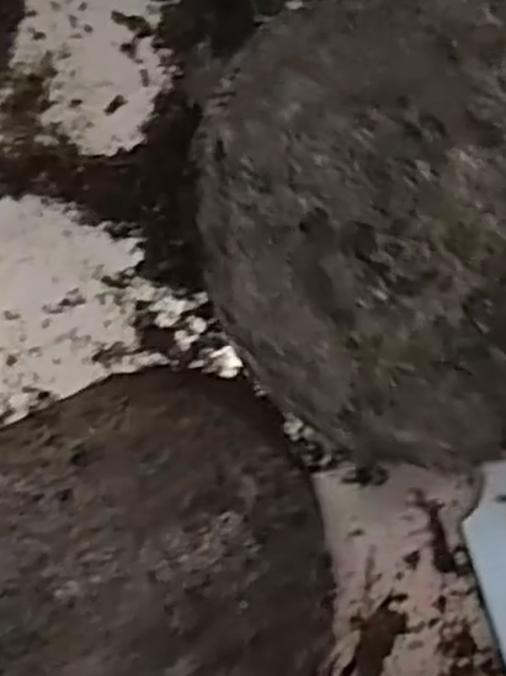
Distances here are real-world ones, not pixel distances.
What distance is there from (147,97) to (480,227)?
0.36 meters

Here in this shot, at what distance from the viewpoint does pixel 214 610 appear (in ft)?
1.34

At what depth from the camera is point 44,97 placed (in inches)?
25.40

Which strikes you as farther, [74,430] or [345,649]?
[345,649]

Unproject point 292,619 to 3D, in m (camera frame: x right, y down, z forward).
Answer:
(0.018, 0.128, 0.407)

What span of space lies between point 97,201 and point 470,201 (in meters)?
0.34

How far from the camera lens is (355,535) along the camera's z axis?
0.59 m

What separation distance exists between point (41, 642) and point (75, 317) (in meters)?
0.27

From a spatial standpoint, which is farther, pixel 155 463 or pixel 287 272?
pixel 155 463

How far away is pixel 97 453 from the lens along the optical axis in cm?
41.8

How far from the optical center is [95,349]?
2.031 ft

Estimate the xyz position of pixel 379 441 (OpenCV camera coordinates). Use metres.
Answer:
(0.053, 0.043, 0.365)

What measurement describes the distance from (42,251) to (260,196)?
0.30 metres

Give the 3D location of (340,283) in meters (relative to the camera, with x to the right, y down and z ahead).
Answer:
(0.037, -0.023, 0.368)

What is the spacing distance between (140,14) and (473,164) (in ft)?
1.24

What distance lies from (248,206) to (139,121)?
290 millimetres

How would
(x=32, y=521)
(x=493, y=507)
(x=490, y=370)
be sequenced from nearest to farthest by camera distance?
(x=490, y=370), (x=32, y=521), (x=493, y=507)

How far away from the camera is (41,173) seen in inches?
24.97

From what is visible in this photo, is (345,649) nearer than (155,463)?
No

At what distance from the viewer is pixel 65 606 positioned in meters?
0.40

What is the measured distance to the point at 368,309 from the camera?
0.37m

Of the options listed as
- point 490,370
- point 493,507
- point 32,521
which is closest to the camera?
point 490,370

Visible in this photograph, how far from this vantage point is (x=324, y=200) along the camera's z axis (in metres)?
0.37
